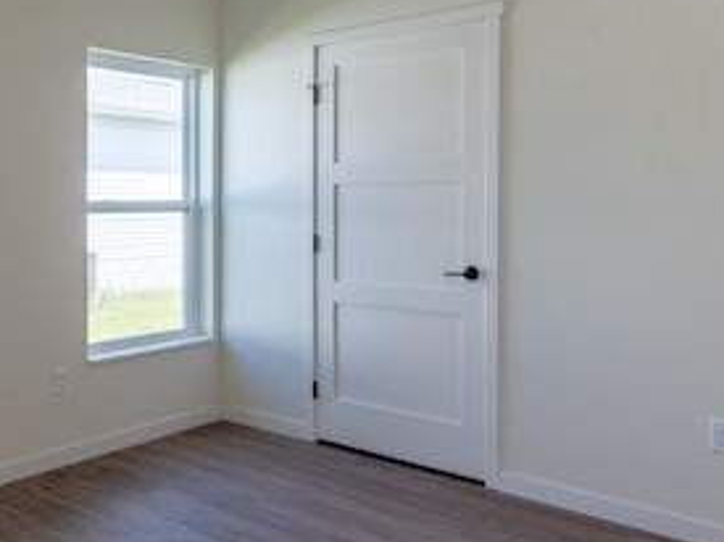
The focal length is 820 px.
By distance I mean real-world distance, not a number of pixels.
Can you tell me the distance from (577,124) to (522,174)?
30cm

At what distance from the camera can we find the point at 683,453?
3.45 m

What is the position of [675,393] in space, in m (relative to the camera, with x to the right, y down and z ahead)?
(1.18, 0.48, 3.46)

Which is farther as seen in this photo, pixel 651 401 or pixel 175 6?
pixel 175 6

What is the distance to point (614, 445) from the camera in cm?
359

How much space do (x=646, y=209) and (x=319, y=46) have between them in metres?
1.81

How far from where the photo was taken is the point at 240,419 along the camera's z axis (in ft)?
15.5

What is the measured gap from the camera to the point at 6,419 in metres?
3.57

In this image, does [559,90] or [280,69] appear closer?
[559,90]

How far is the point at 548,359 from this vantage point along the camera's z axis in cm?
374

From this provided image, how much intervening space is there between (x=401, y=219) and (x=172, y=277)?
1402 mm

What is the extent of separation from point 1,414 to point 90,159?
1375 millimetres

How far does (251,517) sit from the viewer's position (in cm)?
338

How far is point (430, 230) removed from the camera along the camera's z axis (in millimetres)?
4040

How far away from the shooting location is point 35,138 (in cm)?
364

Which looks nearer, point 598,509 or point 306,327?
point 598,509

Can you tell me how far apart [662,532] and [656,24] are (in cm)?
198

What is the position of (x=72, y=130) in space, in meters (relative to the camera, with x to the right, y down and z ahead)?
(-1.42, -0.69, 3.82)

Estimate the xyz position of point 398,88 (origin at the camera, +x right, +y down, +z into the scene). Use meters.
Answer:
(0.15, -0.88, 4.09)

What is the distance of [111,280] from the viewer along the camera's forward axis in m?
4.21

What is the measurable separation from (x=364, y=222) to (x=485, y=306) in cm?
77
